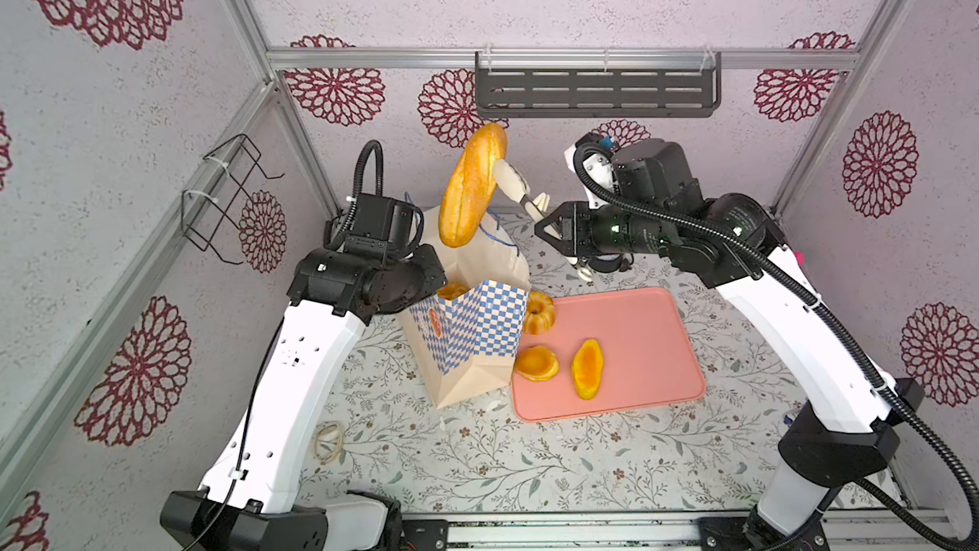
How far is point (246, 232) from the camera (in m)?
0.916
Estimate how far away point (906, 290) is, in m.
0.870
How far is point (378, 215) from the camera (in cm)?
52.9
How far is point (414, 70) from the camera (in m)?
0.986
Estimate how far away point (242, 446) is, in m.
0.399
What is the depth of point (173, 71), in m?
0.728
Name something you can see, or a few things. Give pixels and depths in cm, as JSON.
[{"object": "beige rubber band loop", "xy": [317, 431], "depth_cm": 85.7}]
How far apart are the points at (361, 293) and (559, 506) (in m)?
0.546
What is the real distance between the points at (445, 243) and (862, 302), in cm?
86.6
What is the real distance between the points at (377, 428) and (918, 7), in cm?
124.5
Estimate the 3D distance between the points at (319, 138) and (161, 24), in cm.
41.5
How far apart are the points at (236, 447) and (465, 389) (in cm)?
49.7
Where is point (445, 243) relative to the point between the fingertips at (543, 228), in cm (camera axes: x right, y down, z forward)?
-15.2, 1.7, 9.3
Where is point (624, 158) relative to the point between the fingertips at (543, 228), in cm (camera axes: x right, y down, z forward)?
7.6, -5.8, -18.1
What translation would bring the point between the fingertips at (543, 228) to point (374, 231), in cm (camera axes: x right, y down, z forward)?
-19.2, 1.0, -11.3
